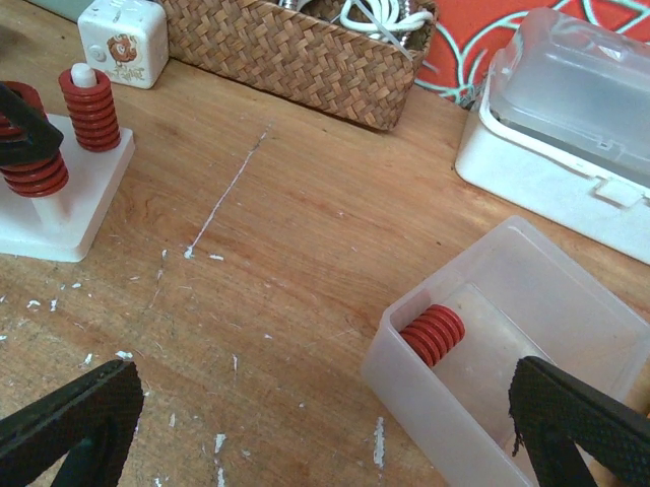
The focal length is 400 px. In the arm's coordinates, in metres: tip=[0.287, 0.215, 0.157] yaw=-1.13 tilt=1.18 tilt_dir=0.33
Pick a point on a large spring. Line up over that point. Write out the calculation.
Large spring: pixel (91, 107)
Spot straight below the gripper: (259, 476)
Offset right in the image ≈ -0.142 m
Offset up in the image ≈ 0.200 m
Image right, in the arm's axes = (cos(yaw), sin(yaw)) = (cos(-1.13), sin(-1.13)) = (0.427, -0.904)
Image up, in the arm's axes = (-sin(yaw), cos(yaw)) = (0.904, 0.427)
Move = offset right × image right + offset up × image up = -0.142 × (0.427, -0.904) + 0.200 × (0.904, 0.427) = (0.120, 0.214) m
Goal = tip + move = (0.287, 0.215) + (0.120, 0.214) = (0.407, 0.429) m
Distance to move = √(0.120² + 0.214²) = 0.245 m
Lined up before moving (within 0.02 m)? 0.245 ≥ 0.02, so no
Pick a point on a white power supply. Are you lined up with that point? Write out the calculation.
White power supply: pixel (123, 32)
Spot straight below the gripper: (259, 476)
Offset right in the image ≈ -0.155 m
Offset up in the image ≈ 0.302 m
Image right, in the arm's axes = (cos(yaw), sin(yaw)) = (cos(-1.13), sin(-1.13)) = (0.427, -0.904)
Image up, in the arm's axes = (-sin(yaw), cos(yaw)) = (0.904, 0.427)
Move = offset right × image right + offset up × image up = -0.155 × (0.427, -0.904) + 0.302 × (0.904, 0.427) = (0.207, 0.269) m
Goal = tip + move = (0.287, 0.215) + (0.207, 0.269) = (0.494, 0.484) m
Distance to move = √(0.207² + 0.269²) = 0.339 m
Lined up (within 0.02 m)? 0.339 ≥ 0.02, so no
